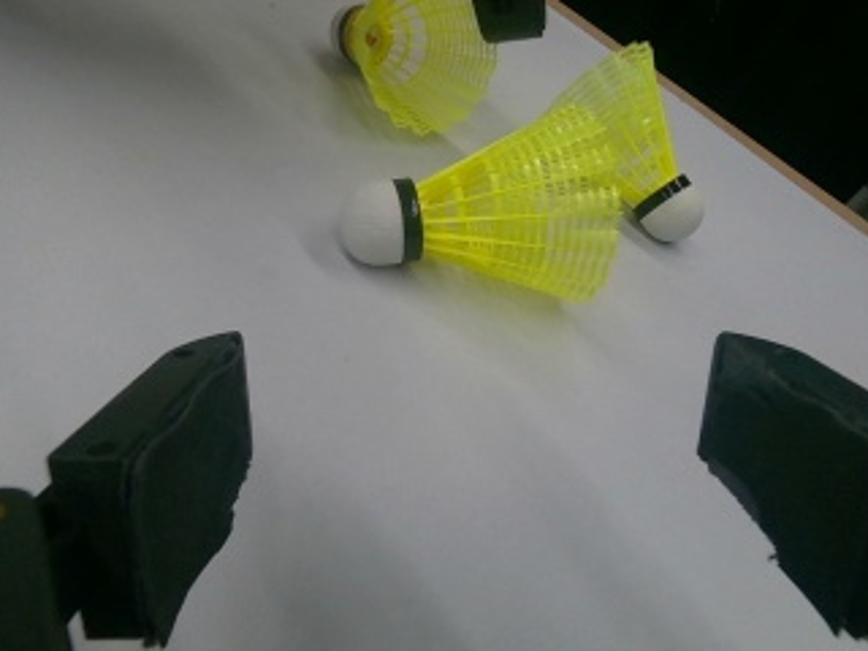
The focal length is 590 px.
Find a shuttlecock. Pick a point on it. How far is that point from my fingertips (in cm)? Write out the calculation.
Where the fingertips would meet: at (473, 370), depth ≈ 11.2 cm
Shuttlecock: at (614, 90), depth ≈ 24.5 cm
Ahead = object depth - fingertip depth = 24.5 - 11.2 = 13.3 cm
Right of the fingertips ≈ 7.0 cm
Down from the fingertips ≈ -10.7 cm
Distance = √(ahead² + right² + down²) = √(13.3² + 7.0² + (-10.7)²) = 18.4 cm
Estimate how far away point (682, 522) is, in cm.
16.7
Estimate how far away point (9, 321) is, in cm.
14.0
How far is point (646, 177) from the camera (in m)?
0.257
